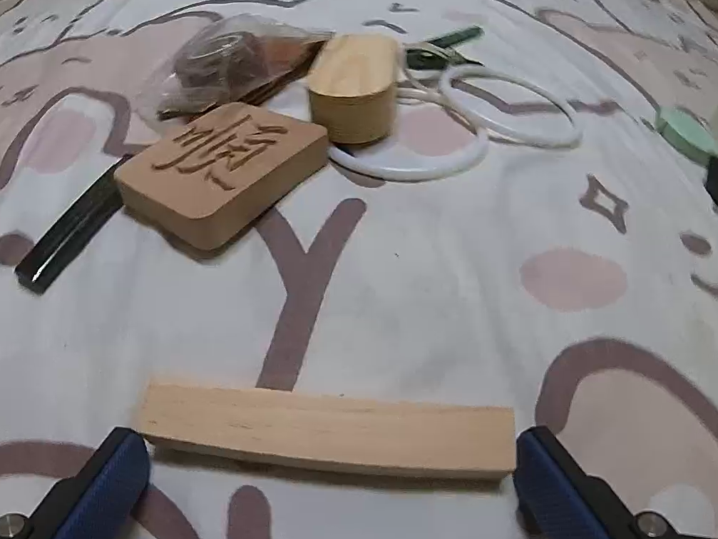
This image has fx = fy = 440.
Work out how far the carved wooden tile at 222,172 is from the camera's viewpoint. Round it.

16 centimetres

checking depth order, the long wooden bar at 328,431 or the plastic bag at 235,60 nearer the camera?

the long wooden bar

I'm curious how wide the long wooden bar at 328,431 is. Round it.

2 centimetres

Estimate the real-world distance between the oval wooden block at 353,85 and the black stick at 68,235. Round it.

14 centimetres

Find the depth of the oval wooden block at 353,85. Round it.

17 centimetres

